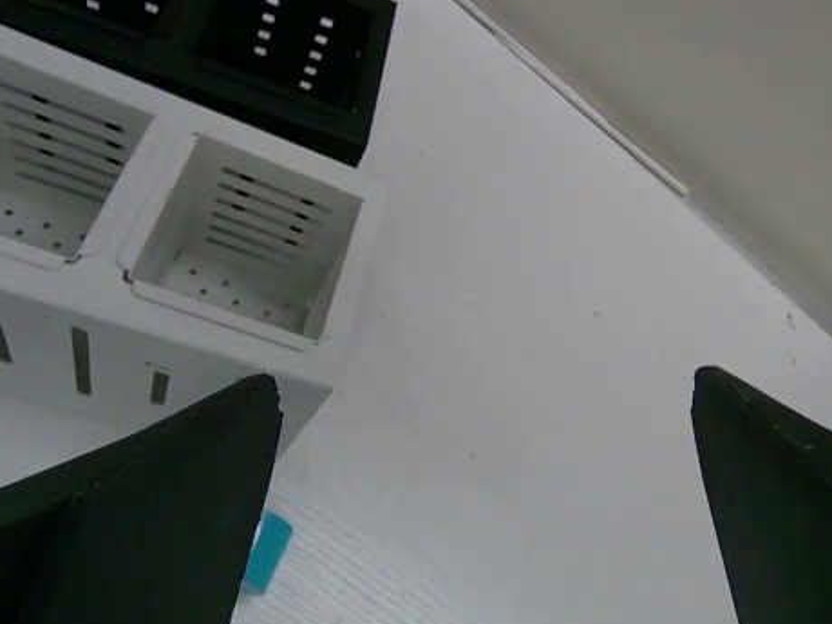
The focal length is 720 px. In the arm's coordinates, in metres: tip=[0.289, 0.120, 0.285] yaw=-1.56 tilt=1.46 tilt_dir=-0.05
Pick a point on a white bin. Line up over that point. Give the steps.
White bin: at (37, 199)
Where the gripper would land: (258, 597)
Gap right in the image: about -0.146 m
Gap up in the image: about 0.170 m
Image right, in the arm's axes = (cos(yaw), sin(yaw)) = (cos(-1.56), sin(-1.56)) = (0.011, -1.000)
Image up, in the arm's axes = (-sin(yaw), cos(yaw)) = (1.000, 0.011)
Move = gap right * image right + gap up * image up = -0.146 * (0.011, -1.000) + 0.170 * (1.000, 0.011) = (0.168, 0.148) m
New position = tip + move = (0.289, 0.120) + (0.168, 0.148) = (0.457, 0.268) m
Length of the move = sqrt(0.168^2 + 0.148^2) = 0.224 m
Lined up before moving (within 0.02 m)? 0.224 >= 0.02, so no
